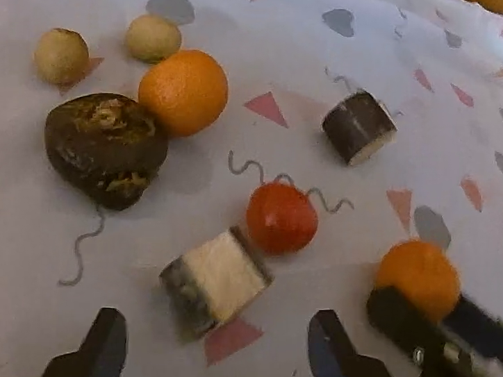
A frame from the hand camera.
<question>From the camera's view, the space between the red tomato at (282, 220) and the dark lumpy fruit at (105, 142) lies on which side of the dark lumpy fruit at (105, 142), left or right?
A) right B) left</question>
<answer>A</answer>
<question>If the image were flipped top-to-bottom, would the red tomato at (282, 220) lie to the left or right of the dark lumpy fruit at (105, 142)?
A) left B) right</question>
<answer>B</answer>
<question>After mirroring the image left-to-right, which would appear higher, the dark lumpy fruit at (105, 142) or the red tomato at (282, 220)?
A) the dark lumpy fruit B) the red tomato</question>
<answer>A</answer>
